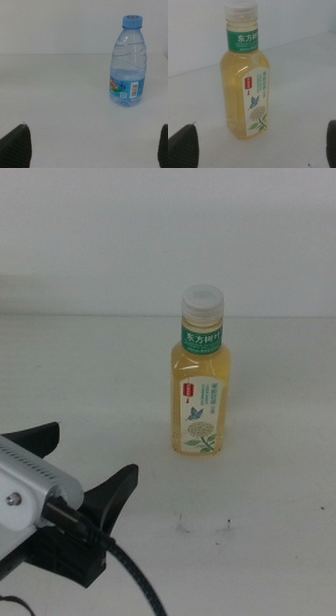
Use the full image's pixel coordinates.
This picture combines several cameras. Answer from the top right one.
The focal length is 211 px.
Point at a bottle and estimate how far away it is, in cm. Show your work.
Pixel: (244, 74)
Opposite edges: (220, 69), (269, 69)
Size in the image = 269 - 220 = 49 px
Real size ≈ 6.6 cm
Depth = focal length · real size / size in the image = 211 · 6.6 / 49 = 28.4 cm
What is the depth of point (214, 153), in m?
0.32
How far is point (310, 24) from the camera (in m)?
0.69
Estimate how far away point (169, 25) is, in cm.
45.2
